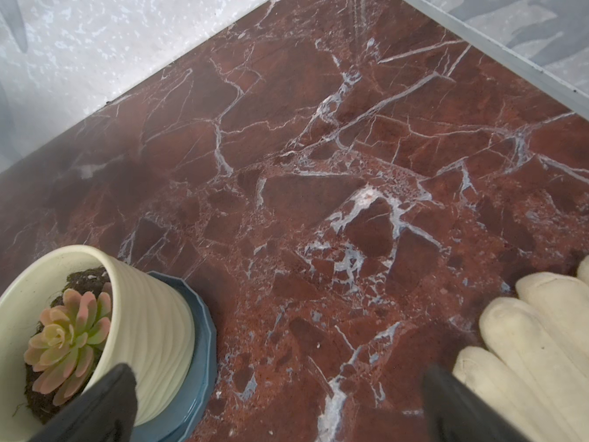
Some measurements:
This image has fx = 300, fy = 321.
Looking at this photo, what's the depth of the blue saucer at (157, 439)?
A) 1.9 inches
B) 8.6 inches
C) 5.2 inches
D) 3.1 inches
B
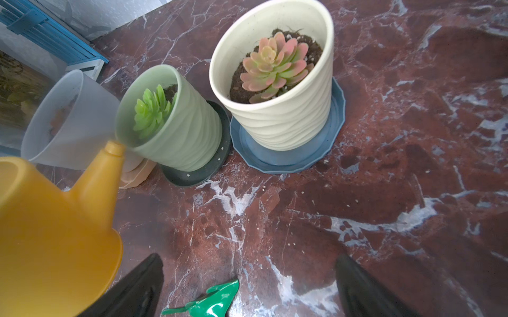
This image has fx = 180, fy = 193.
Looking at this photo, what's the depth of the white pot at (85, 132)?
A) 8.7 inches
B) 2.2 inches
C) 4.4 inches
A
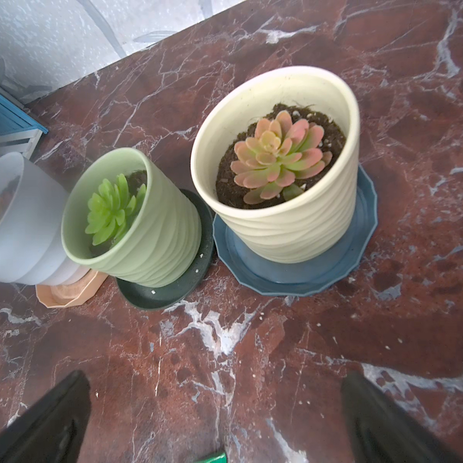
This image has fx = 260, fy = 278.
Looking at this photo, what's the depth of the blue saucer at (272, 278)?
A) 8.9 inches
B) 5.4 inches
A
